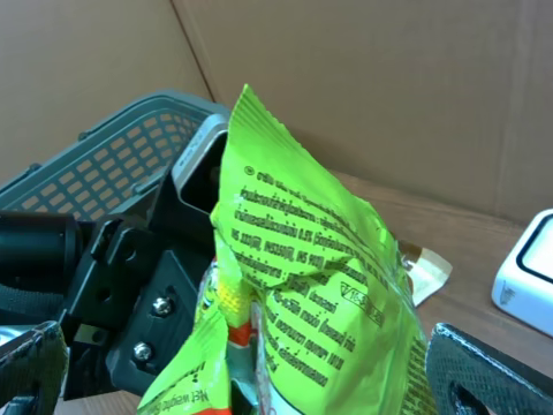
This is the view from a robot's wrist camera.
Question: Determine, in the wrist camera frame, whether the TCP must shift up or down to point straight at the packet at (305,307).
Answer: up

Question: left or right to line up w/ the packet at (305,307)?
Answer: right

